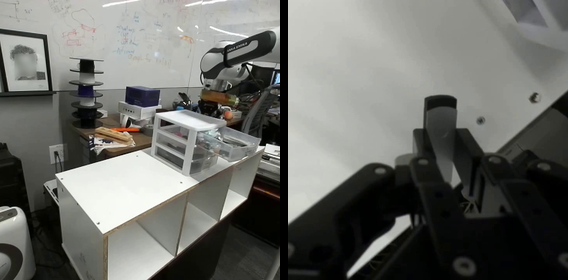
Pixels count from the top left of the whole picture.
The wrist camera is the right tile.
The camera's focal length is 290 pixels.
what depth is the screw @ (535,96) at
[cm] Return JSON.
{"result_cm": 25.5}

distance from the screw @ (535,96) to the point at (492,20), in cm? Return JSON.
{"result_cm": 7.8}

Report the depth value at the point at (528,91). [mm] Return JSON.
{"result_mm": 250}

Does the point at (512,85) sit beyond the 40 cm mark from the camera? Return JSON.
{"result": false}

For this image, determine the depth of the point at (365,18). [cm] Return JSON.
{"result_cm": 19.7}

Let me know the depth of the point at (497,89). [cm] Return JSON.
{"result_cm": 24.4}

